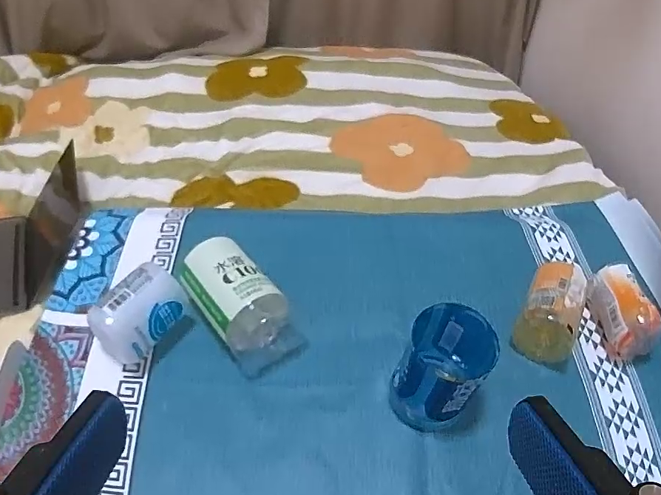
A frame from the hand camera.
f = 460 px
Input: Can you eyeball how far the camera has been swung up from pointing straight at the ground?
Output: Roughly 45 deg
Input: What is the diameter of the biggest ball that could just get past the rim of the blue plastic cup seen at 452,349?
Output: Roughly 5.8 centimetres
